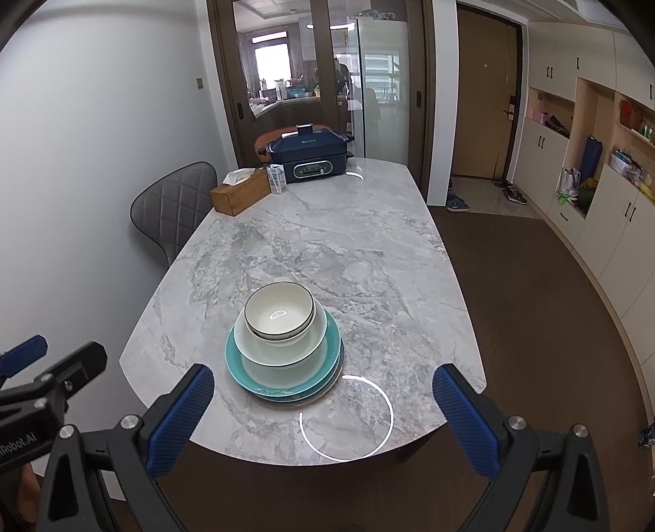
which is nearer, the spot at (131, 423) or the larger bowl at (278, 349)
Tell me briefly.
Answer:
Should be the spot at (131, 423).
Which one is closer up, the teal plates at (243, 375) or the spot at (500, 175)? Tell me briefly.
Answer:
The teal plates at (243, 375) are in front.
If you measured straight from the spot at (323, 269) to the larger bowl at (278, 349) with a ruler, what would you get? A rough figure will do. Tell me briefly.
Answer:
It's about 0.29 metres.
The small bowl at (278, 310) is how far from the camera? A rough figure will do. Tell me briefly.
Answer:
Roughly 0.43 metres from the viewpoint.
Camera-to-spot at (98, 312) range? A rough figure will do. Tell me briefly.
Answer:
It's roughly 0.76 metres from the lens.
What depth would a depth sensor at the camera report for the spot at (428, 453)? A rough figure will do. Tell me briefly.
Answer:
The camera is 0.87 metres from the spot at (428, 453).
